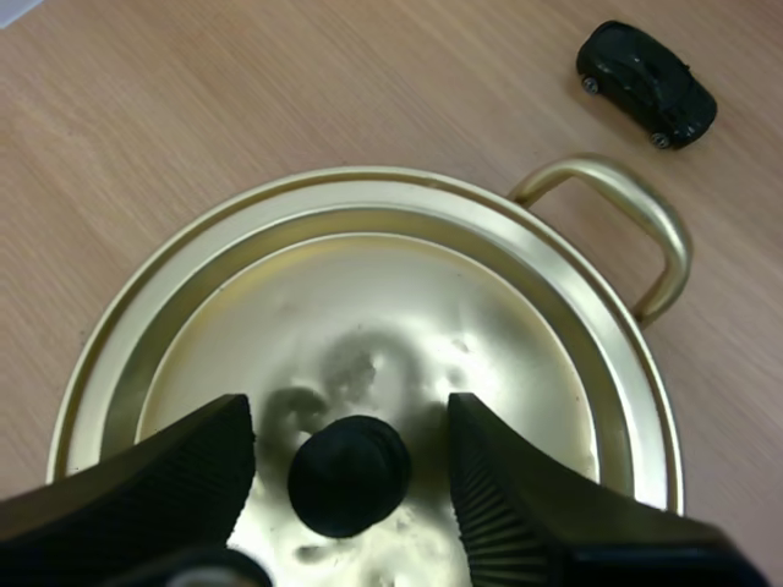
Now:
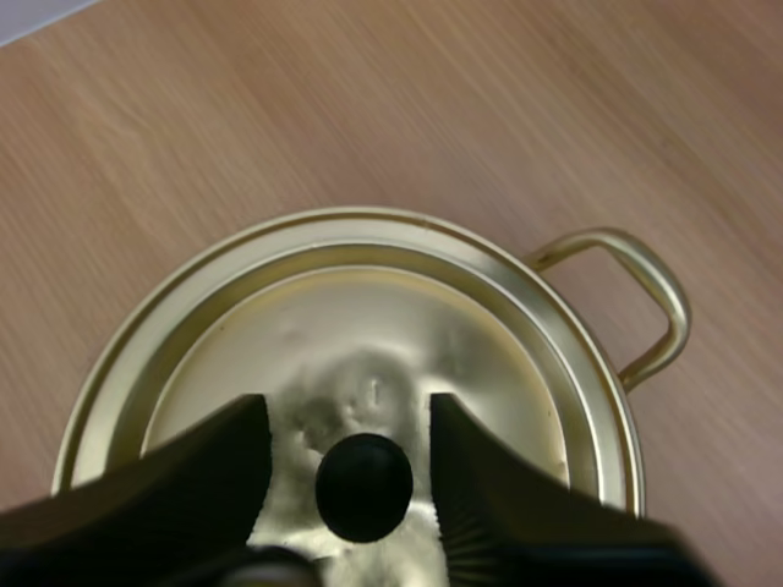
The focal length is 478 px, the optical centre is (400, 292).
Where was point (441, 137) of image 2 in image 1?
[401, 94]
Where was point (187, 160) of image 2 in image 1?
[139, 159]
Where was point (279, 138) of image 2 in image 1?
[230, 122]
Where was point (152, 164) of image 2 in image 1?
[104, 169]
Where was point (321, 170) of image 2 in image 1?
[277, 149]
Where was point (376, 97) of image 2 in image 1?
[327, 61]
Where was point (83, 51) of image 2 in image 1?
[22, 62]
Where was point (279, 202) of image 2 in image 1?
[237, 189]
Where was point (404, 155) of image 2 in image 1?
[363, 120]
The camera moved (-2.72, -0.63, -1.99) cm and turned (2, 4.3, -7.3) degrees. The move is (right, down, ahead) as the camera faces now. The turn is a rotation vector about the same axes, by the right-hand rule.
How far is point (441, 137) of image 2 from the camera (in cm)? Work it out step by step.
Match in image 1: (401, 94)
Lens distortion: small
With the camera's turn undone = (401, 94) rotated by (-2, -4.3, 7.3) degrees = (389, 113)
Shift in x = 389 - 441 = -52 px
Pixels from centre = 389 - 400 = -11 px
Depth = (focal length · move right - pixels from centre · move ahead) / shift = (478 · (-2.72) - (-11) · (-1.99)) / (-52) = (-1300.16 - 21.89) / (-52) = -1322.05 / (-52) = 25.4 cm
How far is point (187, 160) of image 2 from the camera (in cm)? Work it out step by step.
Match in image 1: (139, 159)
Lens distortion: small
With the camera's turn undone = (139, 159) rotated by (-2, -4.3, 7.3) degrees = (113, 136)
Shift in x = 113 - 187 = -74 px
Pixels from centre = 113 - 400 = -287 px
Depth = (focal length · move right - pixels from centre · move ahead) / shift = (478 · (-2.72) - (-287) · (-1.99)) / (-74) = (-1300.16 - 571.13) / (-74) = -1871.29 / (-74) = 25.3 cm
